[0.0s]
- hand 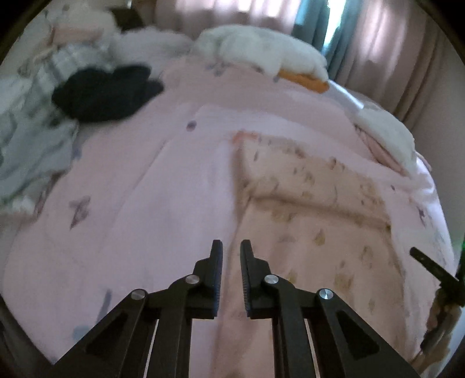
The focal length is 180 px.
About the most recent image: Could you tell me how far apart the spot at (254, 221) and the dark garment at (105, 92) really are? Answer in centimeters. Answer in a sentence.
They're about 44.7 cm apart.
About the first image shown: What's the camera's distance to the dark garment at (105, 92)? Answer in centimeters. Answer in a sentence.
I'd estimate 29.6 cm.
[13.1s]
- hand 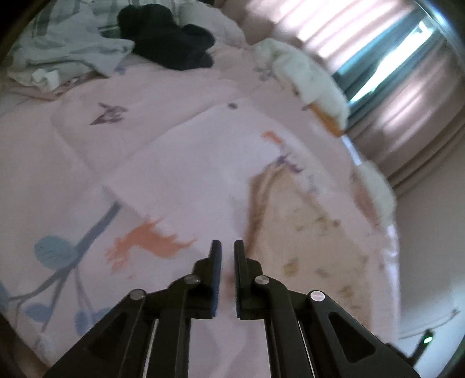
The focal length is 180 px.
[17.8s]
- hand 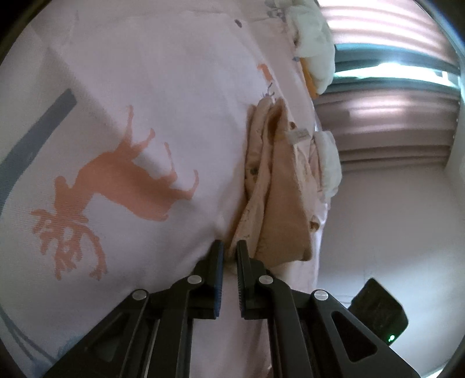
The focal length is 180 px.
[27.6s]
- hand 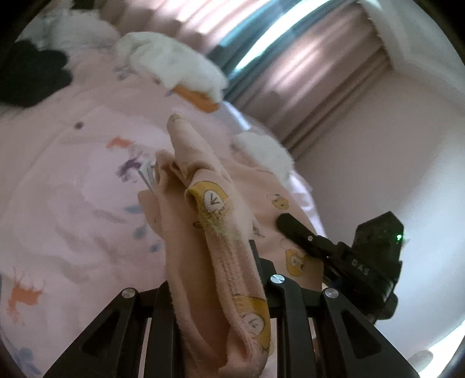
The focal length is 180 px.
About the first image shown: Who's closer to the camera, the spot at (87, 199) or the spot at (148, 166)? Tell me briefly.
The spot at (87, 199), it seems.
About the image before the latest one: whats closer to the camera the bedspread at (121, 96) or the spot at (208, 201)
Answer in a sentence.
The bedspread at (121, 96) is in front.
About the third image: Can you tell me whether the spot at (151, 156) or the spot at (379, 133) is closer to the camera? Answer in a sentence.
The spot at (151, 156) is closest.
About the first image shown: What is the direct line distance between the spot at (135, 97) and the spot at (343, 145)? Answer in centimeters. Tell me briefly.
Close to 58.1 cm.
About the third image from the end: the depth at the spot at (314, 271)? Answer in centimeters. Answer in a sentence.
I'd say 22.8 cm.
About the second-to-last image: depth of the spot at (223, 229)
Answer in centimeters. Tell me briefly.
Around 12.3 cm.
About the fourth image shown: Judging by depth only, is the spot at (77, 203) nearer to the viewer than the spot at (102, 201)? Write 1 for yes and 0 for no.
1
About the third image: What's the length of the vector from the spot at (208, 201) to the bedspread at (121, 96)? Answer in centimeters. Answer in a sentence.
My estimate is 7.8 cm.
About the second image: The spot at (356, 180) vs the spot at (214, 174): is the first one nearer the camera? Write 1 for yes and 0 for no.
0
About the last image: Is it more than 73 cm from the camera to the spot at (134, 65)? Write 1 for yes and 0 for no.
0
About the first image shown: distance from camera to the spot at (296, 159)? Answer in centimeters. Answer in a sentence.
The camera is 33.2 cm from the spot at (296, 159).
